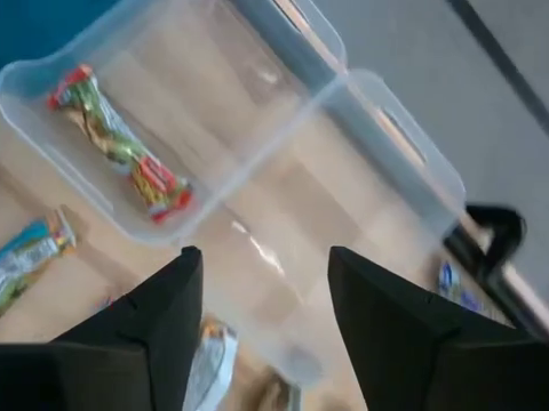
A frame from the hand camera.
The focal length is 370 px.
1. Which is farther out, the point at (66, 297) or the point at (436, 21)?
the point at (436, 21)
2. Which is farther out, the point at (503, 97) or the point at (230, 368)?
the point at (503, 97)
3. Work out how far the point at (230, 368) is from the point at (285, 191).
0.155 m
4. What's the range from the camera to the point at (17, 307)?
0.264 m
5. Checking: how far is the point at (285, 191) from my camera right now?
0.333 m
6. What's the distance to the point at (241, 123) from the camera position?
0.320 m
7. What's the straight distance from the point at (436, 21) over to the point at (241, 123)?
1.489 m
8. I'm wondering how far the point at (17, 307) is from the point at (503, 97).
1.852 m
